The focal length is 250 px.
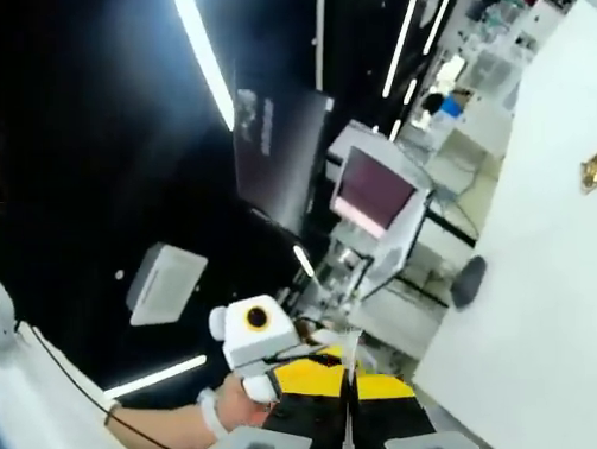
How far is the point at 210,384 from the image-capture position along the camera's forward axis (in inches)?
164.69

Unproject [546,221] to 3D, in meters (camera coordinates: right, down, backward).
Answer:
(0.330, -0.017, -0.217)

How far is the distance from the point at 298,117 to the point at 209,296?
3.605 m

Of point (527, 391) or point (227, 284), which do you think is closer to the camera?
point (527, 391)

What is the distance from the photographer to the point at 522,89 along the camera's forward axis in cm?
51.8

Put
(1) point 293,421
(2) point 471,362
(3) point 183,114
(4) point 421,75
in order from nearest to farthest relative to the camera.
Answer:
1. (1) point 293,421
2. (2) point 471,362
3. (3) point 183,114
4. (4) point 421,75

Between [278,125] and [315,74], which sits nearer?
[278,125]

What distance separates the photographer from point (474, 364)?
22.4cm

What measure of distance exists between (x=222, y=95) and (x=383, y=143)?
10.864 ft

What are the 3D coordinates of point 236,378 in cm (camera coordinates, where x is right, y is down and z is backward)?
(-7.1, 15.4, -22.0)

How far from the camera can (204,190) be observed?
2659 mm

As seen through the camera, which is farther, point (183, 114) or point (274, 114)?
point (183, 114)

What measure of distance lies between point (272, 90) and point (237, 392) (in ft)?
2.170

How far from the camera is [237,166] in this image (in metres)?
0.970

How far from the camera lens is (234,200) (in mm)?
3148

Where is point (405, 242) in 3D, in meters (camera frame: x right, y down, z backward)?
(0.244, 0.040, -0.541)

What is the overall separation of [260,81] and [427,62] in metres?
5.991

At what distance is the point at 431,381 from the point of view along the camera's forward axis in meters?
0.294

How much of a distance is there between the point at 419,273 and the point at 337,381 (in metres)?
2.641

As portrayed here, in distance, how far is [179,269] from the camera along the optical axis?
2.427m

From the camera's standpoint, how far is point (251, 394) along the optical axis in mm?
169

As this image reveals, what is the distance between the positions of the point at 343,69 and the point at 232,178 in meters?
2.409

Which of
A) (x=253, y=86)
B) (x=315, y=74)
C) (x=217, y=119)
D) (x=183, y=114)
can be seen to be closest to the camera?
(x=253, y=86)
